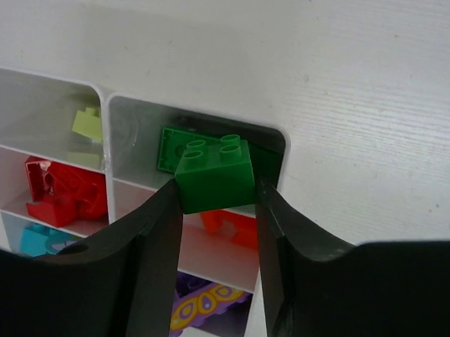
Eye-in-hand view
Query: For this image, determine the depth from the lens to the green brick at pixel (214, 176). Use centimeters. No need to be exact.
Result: 13
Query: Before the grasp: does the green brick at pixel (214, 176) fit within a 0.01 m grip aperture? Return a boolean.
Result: false
